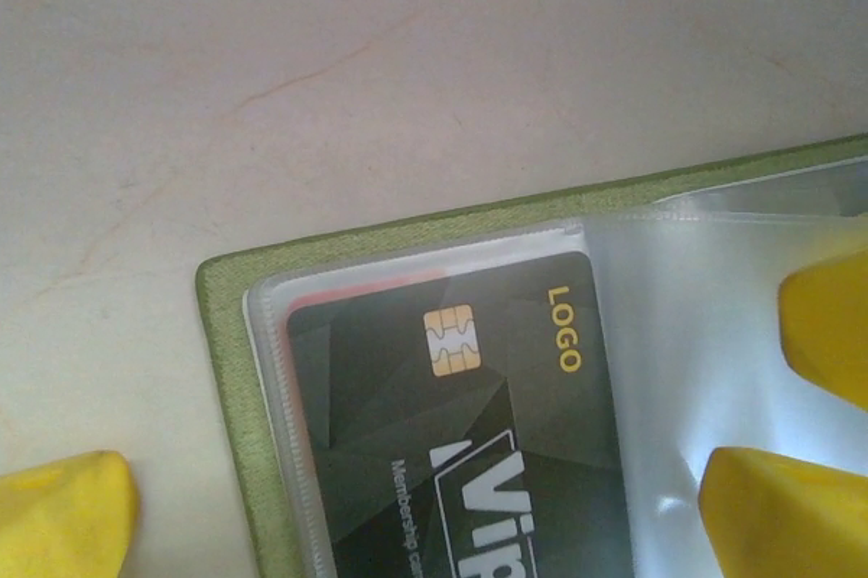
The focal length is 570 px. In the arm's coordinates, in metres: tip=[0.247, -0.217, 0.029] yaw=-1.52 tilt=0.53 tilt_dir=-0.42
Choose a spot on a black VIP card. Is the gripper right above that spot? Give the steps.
Black VIP card: at (455, 392)
Spot straight below the gripper: (414, 476)
Error right in the picture ≈ 0.008 m
Error up in the picture ≈ 0.014 m
Picture right, in the arm's axes = (cos(yaw), sin(yaw)) = (cos(-1.52), sin(-1.52)) = (0.051, -0.999)
Picture up, in the arm's axes = (-sin(yaw), cos(yaw)) = (0.999, 0.051)
Move = error right × picture right + error up × picture up = 0.008 × (0.051, -0.999) + 0.014 × (0.999, 0.051) = (0.014, -0.007) m
Target = tip + move = (0.247, -0.217) + (0.014, -0.007) = (0.261, -0.224) m
Distance to move = √(0.014² + (-0.007)²) = 0.016 m
Lined up (within 0.02 m)? 0.016 < 0.02, so yes
